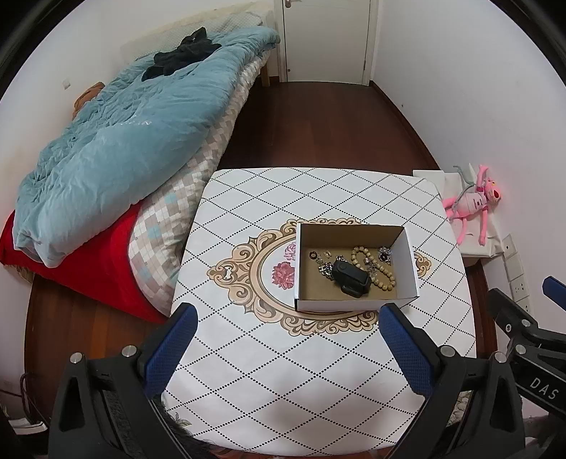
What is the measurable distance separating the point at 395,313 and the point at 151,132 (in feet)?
1.730

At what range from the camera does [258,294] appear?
342 mm

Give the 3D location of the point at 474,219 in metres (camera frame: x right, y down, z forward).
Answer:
(0.800, -0.052, 0.661)

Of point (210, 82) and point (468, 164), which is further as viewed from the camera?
point (468, 164)

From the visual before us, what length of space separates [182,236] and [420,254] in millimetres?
490

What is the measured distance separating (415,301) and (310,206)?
0.879 feet

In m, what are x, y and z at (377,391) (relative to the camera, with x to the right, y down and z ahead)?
(0.142, 0.241, 0.242)

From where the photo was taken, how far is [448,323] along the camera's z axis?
28.2 centimetres

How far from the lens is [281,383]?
0.263 m

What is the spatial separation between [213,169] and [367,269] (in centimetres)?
46.1

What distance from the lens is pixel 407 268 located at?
294 mm

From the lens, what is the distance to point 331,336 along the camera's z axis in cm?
29.8

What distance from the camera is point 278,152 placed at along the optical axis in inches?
47.75

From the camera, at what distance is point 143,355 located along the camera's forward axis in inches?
2.38

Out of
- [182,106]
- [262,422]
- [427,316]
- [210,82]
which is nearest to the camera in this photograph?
[262,422]

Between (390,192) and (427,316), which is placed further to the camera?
(390,192)

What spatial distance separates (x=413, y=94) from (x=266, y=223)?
1485 mm

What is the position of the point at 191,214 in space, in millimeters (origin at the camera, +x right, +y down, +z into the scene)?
(-210, -35, 475)

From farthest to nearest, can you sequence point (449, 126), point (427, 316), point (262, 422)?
point (449, 126)
point (427, 316)
point (262, 422)

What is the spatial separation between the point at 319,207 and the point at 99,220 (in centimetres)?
44.2

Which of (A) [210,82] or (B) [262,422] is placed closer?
(B) [262,422]

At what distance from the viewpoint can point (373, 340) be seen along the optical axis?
0.945 feet

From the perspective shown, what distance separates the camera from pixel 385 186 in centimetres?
45.4
